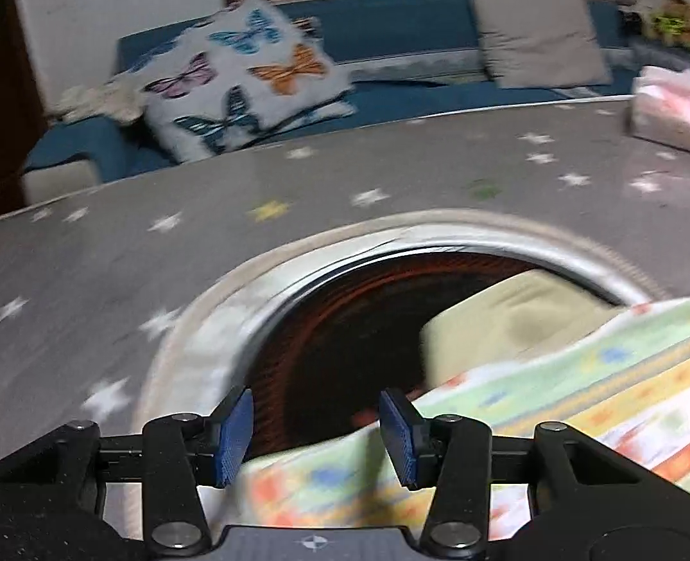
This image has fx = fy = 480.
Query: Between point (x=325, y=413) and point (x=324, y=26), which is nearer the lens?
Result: point (x=325, y=413)
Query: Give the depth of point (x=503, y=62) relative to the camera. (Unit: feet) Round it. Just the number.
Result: 5
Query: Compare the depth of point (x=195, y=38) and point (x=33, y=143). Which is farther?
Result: point (x=33, y=143)
